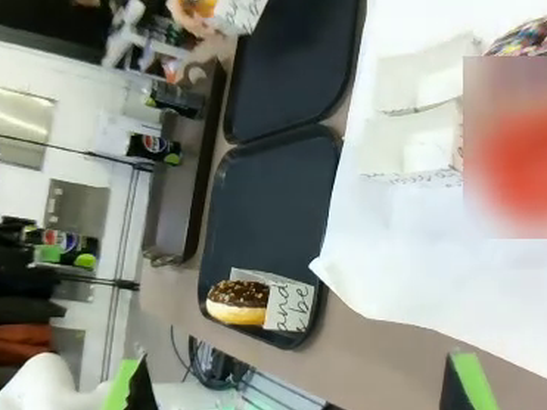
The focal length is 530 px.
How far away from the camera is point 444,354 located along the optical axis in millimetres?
405

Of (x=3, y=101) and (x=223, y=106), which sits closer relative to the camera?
(x=223, y=106)

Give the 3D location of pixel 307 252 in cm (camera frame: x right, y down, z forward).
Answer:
(3.9, 5.5, 60.8)

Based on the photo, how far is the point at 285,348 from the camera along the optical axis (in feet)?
1.948

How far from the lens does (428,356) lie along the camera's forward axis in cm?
42.0

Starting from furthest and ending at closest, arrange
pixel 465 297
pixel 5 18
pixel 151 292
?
pixel 5 18 → pixel 151 292 → pixel 465 297

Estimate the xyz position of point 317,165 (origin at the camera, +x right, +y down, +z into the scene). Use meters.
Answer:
(0.051, -0.046, 0.621)

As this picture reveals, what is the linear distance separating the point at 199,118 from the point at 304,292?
1.779 ft

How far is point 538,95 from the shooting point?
312 mm

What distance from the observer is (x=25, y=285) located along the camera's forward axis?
3450 millimetres

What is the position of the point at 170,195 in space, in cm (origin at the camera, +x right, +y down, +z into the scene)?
(-21.2, -2.0, 108.6)

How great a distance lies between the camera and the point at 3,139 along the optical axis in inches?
135.30

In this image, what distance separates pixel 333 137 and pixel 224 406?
25.15 inches

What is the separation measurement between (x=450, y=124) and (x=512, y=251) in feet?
0.335

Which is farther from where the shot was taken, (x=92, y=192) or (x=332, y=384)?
(x=92, y=192)

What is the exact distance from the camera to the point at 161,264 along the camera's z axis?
1003mm

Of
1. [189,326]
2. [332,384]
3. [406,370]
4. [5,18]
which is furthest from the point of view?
[5,18]

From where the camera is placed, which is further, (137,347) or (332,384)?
(137,347)

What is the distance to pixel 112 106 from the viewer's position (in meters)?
3.761

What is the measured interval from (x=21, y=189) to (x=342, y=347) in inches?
138.25

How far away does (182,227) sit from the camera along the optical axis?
3.272ft

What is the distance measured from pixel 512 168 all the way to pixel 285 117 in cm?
41.7

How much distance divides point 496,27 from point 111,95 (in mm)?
3690
